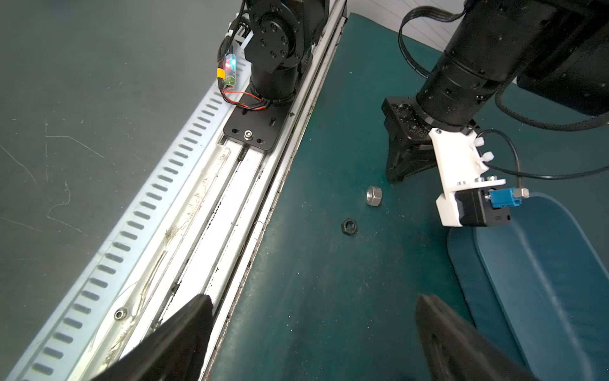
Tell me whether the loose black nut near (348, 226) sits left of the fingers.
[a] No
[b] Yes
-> [a] No
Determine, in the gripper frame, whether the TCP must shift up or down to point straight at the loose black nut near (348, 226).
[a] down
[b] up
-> [a] down
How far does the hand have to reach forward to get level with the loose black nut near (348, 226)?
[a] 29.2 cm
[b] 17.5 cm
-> [b] 17.5 cm
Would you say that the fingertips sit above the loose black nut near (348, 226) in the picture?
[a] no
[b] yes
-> [a] no
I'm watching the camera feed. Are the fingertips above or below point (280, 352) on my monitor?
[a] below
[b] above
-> [b] above
